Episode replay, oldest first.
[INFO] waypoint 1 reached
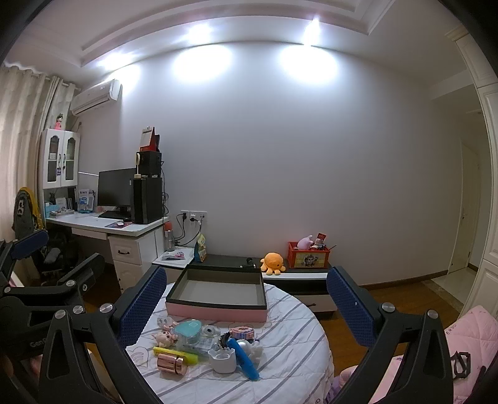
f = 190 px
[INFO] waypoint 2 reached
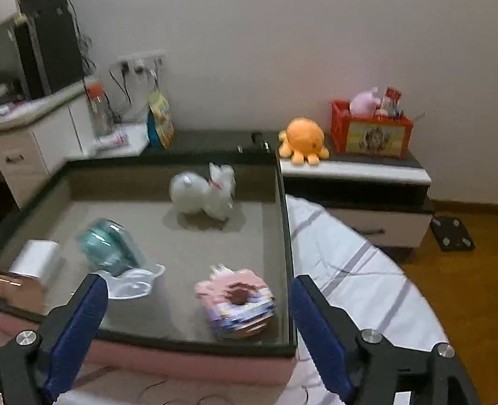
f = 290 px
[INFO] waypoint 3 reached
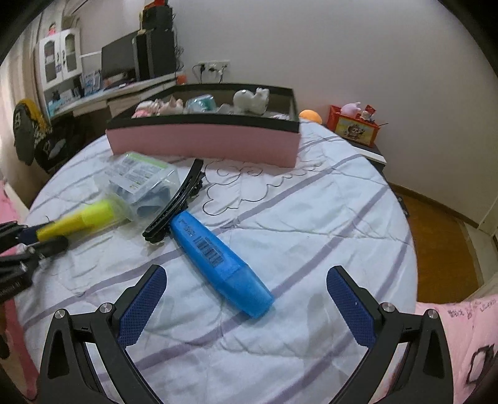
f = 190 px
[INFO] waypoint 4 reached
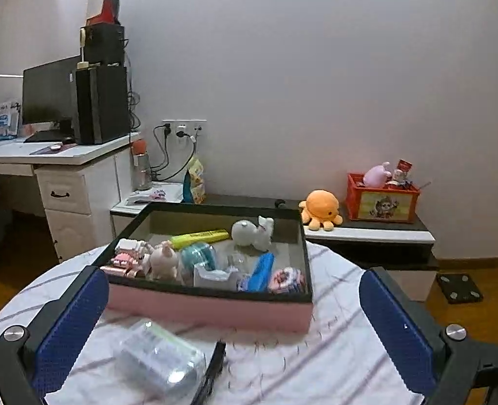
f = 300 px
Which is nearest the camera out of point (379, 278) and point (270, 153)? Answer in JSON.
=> {"result": "point (379, 278)"}
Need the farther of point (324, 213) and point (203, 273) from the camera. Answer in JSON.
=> {"result": "point (324, 213)"}
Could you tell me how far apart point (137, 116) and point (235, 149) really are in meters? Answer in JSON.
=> {"result_m": 0.57}
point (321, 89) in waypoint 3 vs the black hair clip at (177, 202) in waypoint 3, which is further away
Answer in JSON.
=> {"result": "point (321, 89) in waypoint 3"}
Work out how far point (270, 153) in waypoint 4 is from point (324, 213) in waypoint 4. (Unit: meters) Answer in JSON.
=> {"result_m": 0.43}
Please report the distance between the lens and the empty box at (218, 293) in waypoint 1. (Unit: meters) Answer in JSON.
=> {"result_m": 0.59}
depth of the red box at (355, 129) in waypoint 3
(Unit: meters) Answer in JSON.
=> {"result_m": 0.96}
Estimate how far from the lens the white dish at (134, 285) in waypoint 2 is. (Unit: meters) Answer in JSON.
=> {"result_m": 0.18}
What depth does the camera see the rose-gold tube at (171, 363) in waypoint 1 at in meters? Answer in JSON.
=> {"result_m": 0.26}
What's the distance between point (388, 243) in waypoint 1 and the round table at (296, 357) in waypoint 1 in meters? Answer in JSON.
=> {"result_m": 1.88}
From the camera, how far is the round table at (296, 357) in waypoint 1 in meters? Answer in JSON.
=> {"result_m": 0.33}
